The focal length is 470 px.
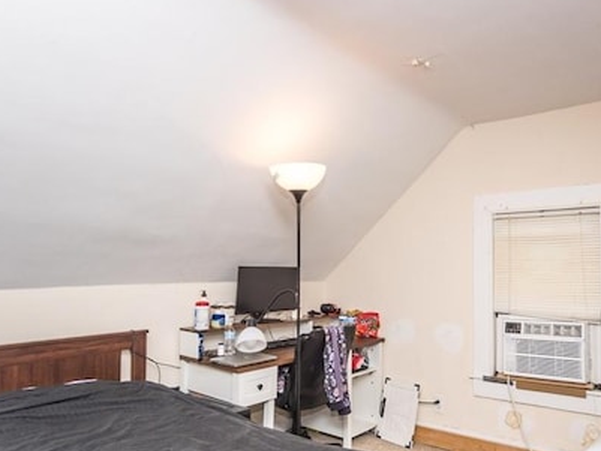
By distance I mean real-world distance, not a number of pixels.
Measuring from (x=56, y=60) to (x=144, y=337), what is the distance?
5.74 ft

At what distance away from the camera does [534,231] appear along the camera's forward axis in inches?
125

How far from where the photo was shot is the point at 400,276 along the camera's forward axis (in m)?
3.78

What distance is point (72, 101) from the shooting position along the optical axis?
191 centimetres

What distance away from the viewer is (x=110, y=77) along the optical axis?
191 centimetres

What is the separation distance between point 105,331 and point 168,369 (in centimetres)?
50

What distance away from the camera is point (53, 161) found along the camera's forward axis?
6.87ft

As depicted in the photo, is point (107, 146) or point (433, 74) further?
point (433, 74)

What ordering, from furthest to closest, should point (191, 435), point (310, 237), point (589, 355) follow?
1. point (310, 237)
2. point (589, 355)
3. point (191, 435)

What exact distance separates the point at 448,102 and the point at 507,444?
2.41 m

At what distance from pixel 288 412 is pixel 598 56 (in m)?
3.04

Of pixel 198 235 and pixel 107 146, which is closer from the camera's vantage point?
pixel 107 146

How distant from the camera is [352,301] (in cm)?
407

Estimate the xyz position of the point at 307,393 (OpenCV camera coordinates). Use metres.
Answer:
(0.06, 1.12, 3.04)

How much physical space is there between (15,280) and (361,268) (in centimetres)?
251

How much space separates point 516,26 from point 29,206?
7.60ft

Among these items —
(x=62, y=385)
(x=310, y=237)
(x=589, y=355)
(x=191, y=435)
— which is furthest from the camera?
(x=310, y=237)

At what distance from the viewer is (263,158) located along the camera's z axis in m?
2.72

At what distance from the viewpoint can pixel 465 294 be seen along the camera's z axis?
11.2 ft

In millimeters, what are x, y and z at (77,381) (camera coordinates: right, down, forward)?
(-1213, 861, 2616)

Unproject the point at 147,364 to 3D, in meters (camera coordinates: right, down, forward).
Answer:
(-0.95, 0.89, 2.98)

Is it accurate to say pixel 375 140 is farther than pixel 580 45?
Yes

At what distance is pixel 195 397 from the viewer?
2355mm
